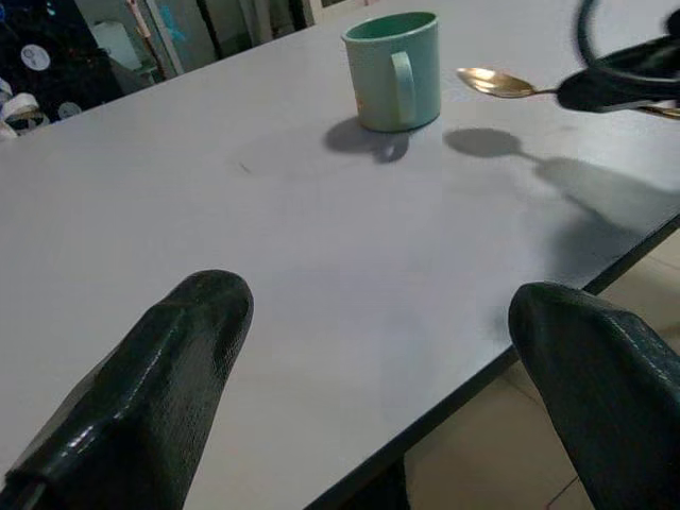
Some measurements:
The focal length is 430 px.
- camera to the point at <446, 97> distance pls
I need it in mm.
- 399 mm
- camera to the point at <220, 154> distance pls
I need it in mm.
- 404 mm
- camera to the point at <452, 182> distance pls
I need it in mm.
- 296 mm
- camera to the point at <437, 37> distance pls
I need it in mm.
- 343 mm
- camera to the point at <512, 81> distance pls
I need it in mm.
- 323 mm
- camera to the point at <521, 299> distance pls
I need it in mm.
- 98 mm
